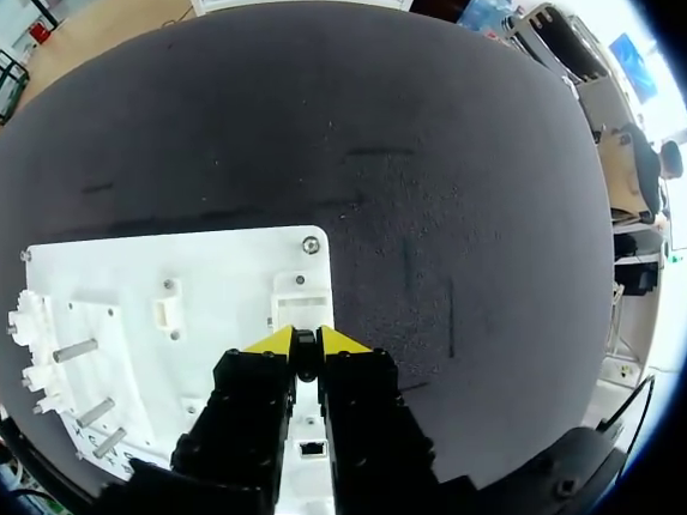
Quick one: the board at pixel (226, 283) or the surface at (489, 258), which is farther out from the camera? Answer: surface at (489, 258)
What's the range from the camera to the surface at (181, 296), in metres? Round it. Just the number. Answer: 0.12
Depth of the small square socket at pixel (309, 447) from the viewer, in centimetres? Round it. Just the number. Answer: 12
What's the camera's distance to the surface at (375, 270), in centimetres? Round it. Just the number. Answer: 15
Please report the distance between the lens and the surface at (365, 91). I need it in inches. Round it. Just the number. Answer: 6
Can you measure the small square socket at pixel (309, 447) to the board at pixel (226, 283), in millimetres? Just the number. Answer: 110
